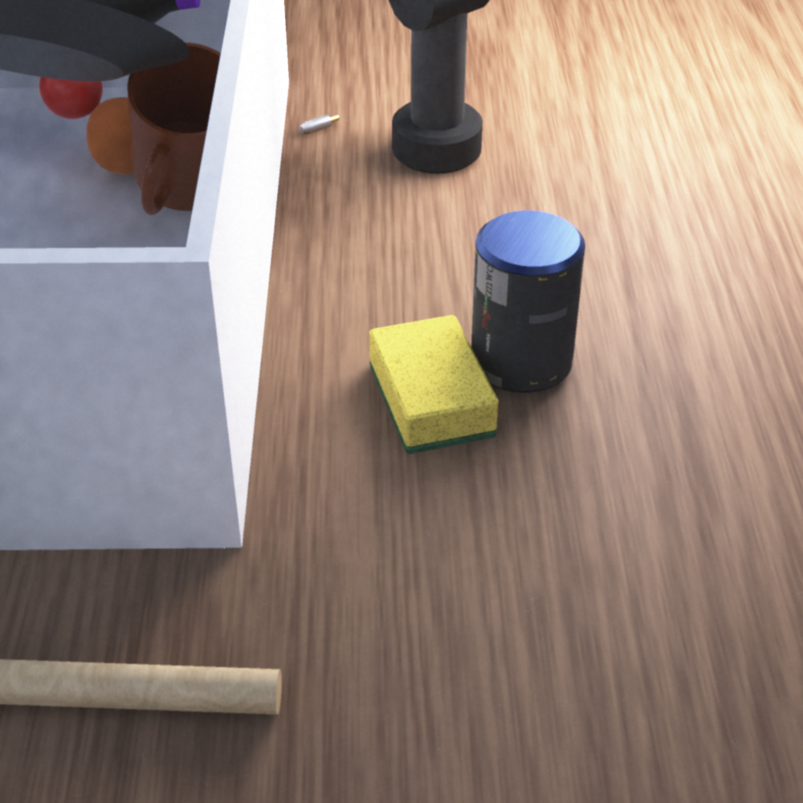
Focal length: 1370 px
<question>Who's farther from the camera here, the mug near <176, 111> or the can near <527, 299>? Format: JSON</question>
<answer>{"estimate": "mug"}</answer>
<question>Which lies at the greater depth: the ball near <71, 96> or the sponge near <433, 384>? Format: JSON</question>
<answer>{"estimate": "ball"}</answer>
<question>How much distance separates the camera from the point at <659, 146>? [cm] Format: JSON</question>
<answer>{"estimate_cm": 121.9}</answer>
<question>What's the distance between the sponge near <433, 384> and the ball near <71, 96>? [cm] Format: JSON</question>
<answer>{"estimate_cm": 43.6}</answer>
<question>Camera distance of the point at <719, 354>? [cm] Format: JSON</question>
<answer>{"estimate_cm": 100.1}</answer>
<question>Is the point at <161, 413> more remote from the camera than the point at <768, 260>? Format: JSON</question>
<answer>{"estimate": false}</answer>
